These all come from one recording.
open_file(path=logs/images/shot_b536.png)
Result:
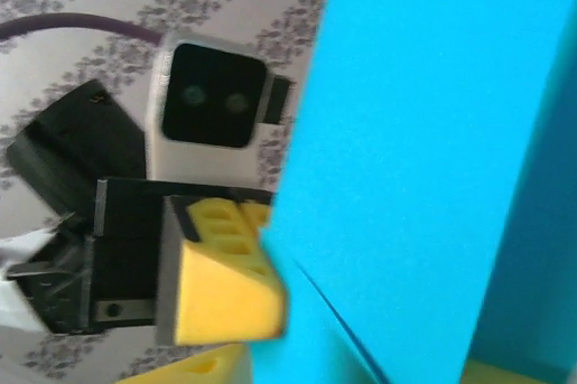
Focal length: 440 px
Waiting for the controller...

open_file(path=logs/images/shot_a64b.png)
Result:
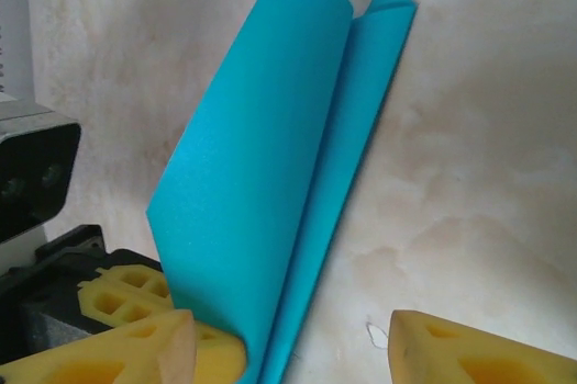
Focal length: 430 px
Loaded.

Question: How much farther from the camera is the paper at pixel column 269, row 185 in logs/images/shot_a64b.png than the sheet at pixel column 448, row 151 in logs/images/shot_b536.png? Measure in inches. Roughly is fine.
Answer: 2in

